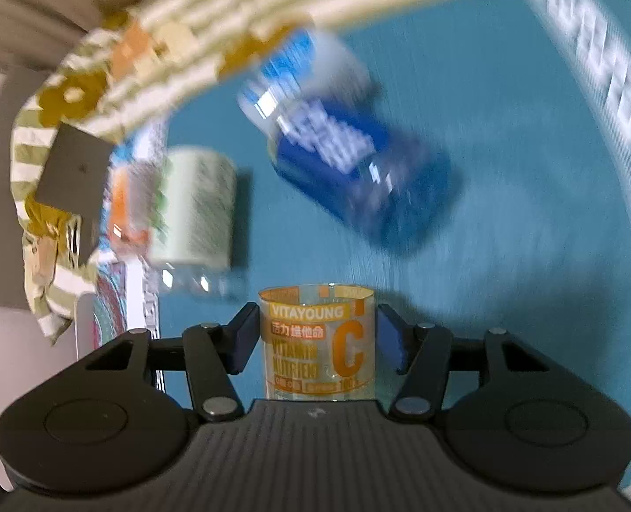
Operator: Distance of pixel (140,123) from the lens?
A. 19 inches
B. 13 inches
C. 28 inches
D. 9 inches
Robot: C.
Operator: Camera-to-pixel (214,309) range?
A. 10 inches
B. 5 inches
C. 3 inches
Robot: A.
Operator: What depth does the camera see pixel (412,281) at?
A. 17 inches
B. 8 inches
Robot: B.
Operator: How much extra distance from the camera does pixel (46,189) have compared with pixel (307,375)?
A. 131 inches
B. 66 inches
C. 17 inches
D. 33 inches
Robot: C.
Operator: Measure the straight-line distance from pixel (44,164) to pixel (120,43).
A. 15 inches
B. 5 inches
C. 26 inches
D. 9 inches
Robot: C.
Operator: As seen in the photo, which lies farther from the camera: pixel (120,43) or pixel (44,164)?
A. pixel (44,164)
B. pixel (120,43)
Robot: B.
